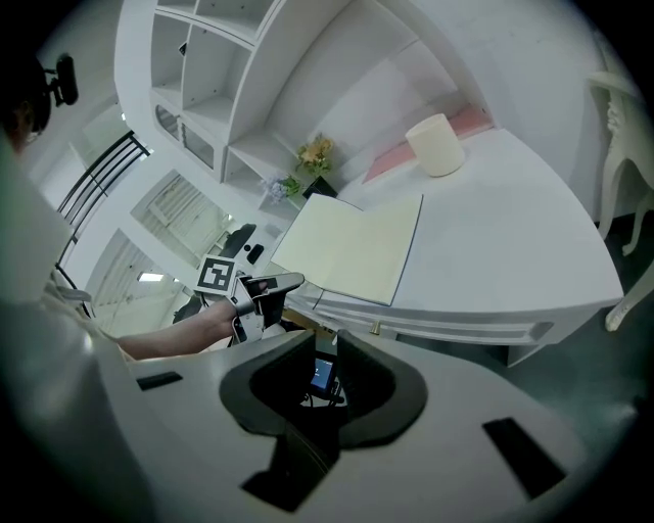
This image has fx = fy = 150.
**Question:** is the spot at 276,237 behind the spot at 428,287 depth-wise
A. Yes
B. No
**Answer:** A

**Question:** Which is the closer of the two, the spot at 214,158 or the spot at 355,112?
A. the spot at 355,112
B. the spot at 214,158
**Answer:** A

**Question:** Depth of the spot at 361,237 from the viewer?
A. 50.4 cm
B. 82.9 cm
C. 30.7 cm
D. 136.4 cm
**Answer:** C

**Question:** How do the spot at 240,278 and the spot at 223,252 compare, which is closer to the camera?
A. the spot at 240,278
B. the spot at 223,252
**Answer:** A

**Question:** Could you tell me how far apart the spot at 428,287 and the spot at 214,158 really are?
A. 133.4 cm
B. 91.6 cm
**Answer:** B

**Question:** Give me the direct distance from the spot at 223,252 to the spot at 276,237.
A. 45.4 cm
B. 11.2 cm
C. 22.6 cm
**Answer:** A

